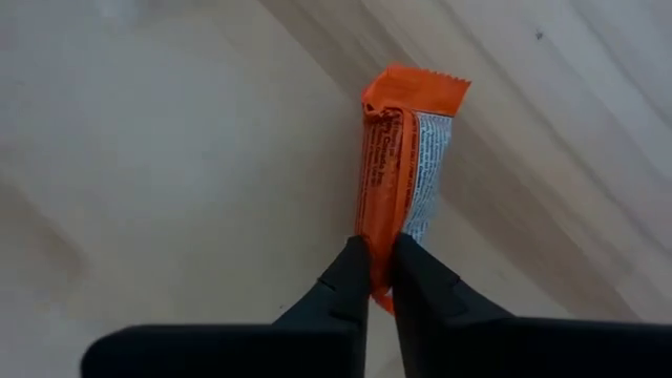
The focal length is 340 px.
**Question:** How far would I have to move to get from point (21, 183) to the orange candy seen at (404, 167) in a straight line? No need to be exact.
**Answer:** 13 cm

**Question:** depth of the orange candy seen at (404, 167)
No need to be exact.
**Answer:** 10 cm

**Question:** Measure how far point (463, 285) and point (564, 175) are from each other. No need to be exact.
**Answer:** 9 cm

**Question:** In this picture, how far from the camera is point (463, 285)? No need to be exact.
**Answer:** 7 cm

